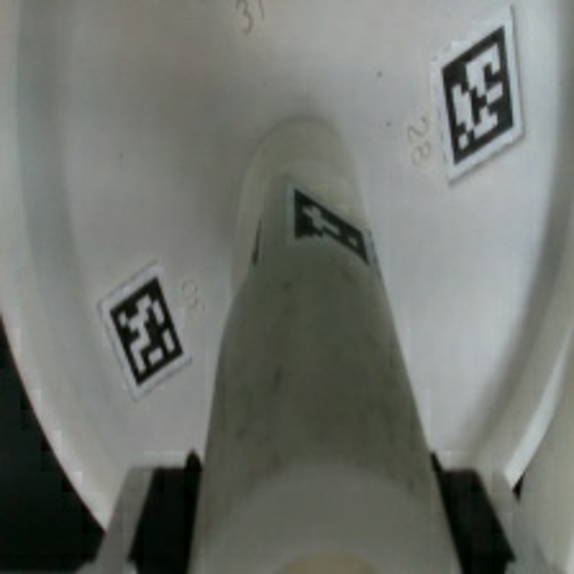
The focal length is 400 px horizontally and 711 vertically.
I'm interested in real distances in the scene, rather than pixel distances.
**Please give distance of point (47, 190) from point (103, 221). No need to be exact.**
2 cm

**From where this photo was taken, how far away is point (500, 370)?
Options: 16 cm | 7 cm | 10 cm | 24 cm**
16 cm

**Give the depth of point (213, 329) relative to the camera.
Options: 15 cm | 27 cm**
15 cm

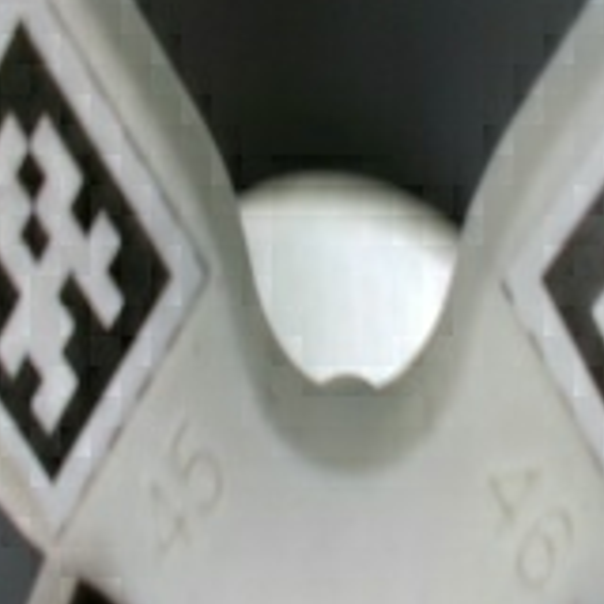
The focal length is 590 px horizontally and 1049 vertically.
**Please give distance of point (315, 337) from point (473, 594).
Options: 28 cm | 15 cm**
15 cm

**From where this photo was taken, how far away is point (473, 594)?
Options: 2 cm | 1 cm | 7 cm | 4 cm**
7 cm

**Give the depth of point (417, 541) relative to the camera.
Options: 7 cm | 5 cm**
7 cm

